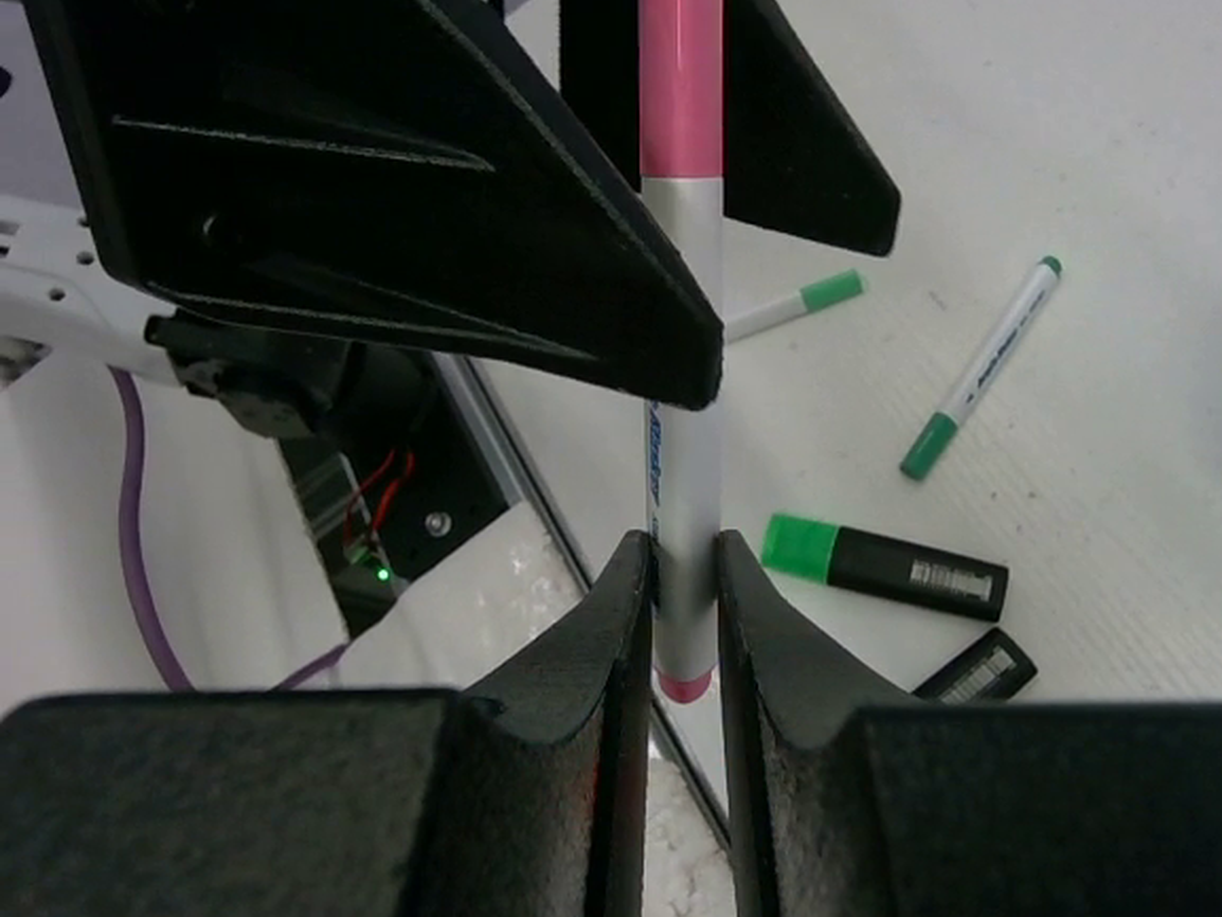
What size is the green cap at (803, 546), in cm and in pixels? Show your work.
Real span ≈ 3.1 cm
Opposite edges: (764, 536), (832, 555)
Span in the image = √((832 − 764)² + (555 − 536)²) = 71 px
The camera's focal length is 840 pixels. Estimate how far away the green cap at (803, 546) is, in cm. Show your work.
Distance = focal length × real span / span in the image = 840 × 3.1 / 71 = 36.7 cm
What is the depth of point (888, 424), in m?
0.391
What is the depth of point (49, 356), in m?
0.610
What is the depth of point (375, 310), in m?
0.109
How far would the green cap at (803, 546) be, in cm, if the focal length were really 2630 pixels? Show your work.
Distance = focal length × real span / span in the image = 2630 × 3.1 / 71 = 114.8 cm
